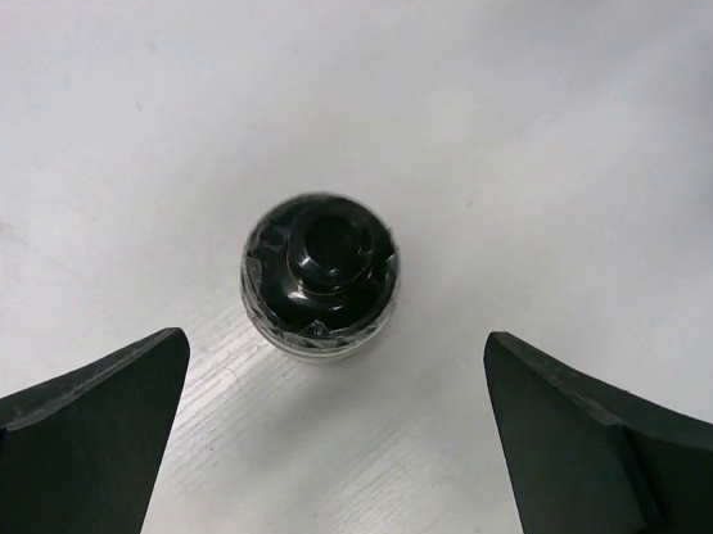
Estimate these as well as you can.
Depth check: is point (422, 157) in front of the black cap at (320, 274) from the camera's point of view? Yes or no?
no
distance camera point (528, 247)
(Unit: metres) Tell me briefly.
Looking through the camera, point (528, 247) is about 0.295 metres away.
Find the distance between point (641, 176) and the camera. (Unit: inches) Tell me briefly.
Point (641, 176) appears at a camera distance of 12.3 inches.
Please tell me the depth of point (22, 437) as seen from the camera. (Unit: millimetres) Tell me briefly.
From where the picture was taken, point (22, 437) is about 76 millimetres away.
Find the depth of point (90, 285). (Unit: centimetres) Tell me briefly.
Measured from the camera, point (90, 285) is 26.8 centimetres away.
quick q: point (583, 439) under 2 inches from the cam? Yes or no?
no
